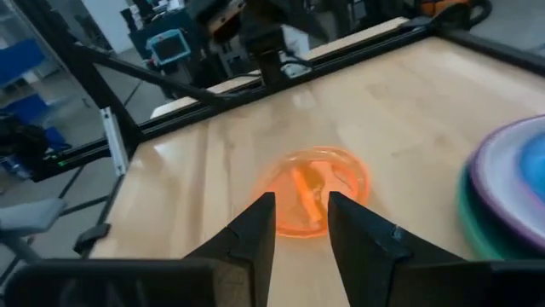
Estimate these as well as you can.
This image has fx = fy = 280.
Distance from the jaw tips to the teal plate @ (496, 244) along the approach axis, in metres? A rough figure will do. 0.08 m.
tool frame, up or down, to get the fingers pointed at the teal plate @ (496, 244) Down.
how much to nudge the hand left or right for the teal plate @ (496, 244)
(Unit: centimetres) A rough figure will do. Right: 16 cm.
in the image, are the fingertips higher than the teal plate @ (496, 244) Yes.
